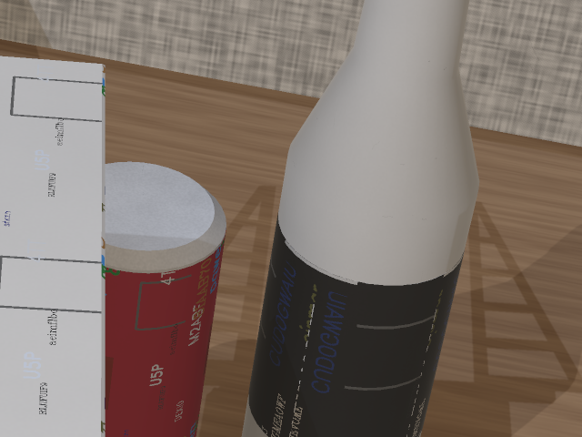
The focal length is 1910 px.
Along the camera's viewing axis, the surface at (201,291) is 56.1 cm out.
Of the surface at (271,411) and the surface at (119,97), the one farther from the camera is the surface at (119,97).
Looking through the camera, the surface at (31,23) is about 95.8 cm away.
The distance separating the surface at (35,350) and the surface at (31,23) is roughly 60.6 cm.
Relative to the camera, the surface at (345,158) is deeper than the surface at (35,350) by 19.5 cm.
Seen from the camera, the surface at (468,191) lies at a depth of 57.9 cm.
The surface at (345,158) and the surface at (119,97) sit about 31.2 cm from each other.
